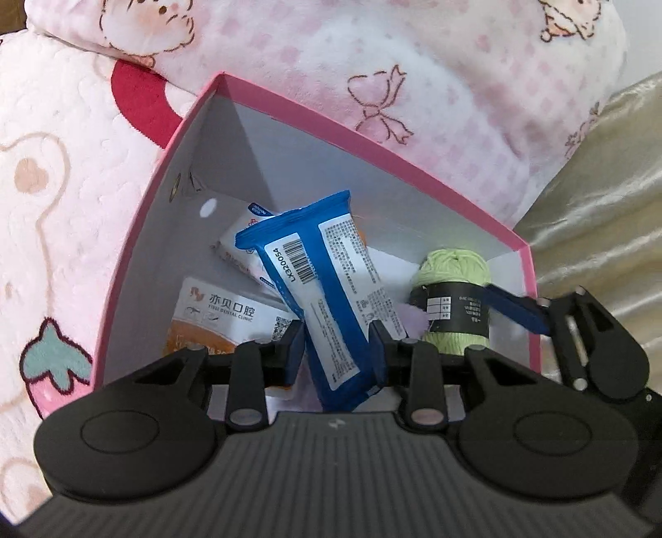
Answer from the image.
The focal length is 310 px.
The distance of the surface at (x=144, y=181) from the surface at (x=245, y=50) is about 12.3 cm.
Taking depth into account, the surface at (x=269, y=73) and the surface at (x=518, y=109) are 21.2 cm apart.
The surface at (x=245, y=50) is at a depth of 18.1 cm.
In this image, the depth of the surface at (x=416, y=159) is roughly 24.4 cm.
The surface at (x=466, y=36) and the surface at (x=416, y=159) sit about 11.5 cm from each other.
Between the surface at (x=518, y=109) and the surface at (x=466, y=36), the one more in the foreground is the surface at (x=466, y=36).
